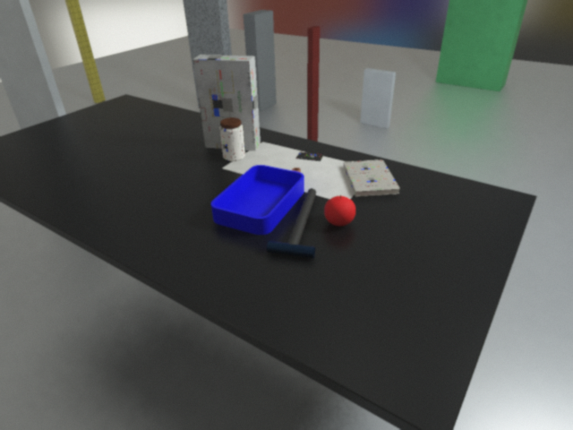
From the lens, the tray located at (258,199) is about 1.18 m away.
Looking through the camera, the jar located at (232,139) is about 1.34 m away.
The photo places the box located at (227,97) at a depth of 1.36 m.
The book located at (370,178) appears at a camera distance of 1.23 m.
The direct distance between the box located at (227,97) and the tray located at (258,199) works out to 0.40 m.
